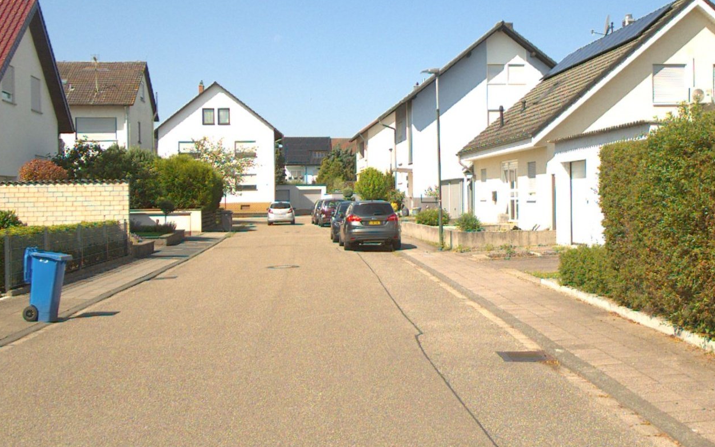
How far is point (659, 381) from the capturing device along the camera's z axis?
756 cm

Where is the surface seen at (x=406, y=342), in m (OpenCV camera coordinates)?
(0.53, 1.23, 10.08)

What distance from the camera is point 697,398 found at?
6815mm

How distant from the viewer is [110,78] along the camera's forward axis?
60.6m

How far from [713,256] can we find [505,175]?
2723 cm

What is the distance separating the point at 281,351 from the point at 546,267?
10712 mm

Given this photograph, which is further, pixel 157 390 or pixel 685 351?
pixel 685 351

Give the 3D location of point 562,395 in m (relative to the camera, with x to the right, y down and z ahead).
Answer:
(1.66, 1.32, 7.44)

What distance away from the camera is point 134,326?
11726 millimetres

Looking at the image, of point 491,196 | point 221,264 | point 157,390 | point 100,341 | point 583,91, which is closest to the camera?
point 157,390

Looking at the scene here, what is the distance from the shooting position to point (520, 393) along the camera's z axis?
750cm

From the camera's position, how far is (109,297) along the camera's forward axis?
618 inches

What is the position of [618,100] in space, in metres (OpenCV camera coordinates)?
(8.42, -3.75, 29.32)

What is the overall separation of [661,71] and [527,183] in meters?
5.70

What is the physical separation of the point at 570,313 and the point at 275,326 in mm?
3807

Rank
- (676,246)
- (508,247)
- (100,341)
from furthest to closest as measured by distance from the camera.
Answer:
(508,247) > (100,341) > (676,246)

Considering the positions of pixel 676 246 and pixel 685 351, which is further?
pixel 676 246

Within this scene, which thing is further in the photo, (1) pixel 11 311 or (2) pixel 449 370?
(1) pixel 11 311

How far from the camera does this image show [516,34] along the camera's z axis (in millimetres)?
55333

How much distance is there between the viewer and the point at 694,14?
29.4 metres

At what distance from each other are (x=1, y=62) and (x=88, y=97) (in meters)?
29.1

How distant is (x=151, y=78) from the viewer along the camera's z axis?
6467 cm

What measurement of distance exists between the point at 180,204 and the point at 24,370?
128ft
